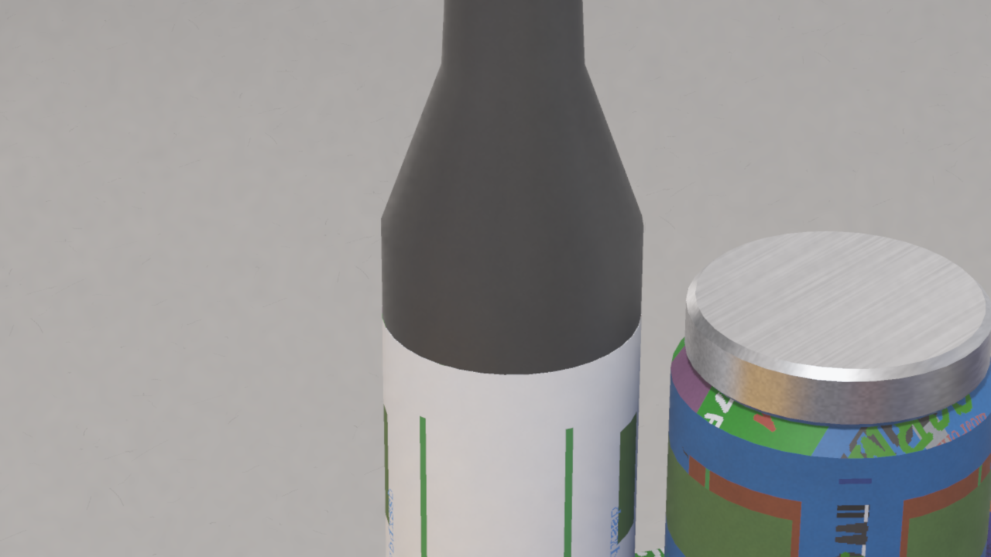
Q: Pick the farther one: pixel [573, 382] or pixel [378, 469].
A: My answer is pixel [378, 469].
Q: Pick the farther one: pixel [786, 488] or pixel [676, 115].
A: My answer is pixel [676, 115].
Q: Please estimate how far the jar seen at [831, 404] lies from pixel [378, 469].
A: approx 182.7 centimeters
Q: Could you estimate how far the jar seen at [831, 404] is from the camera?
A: Roughly 68.3 centimeters.
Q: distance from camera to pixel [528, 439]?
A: Maybe 69.6 centimeters.
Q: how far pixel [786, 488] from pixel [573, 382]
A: roughly 5.3 centimeters
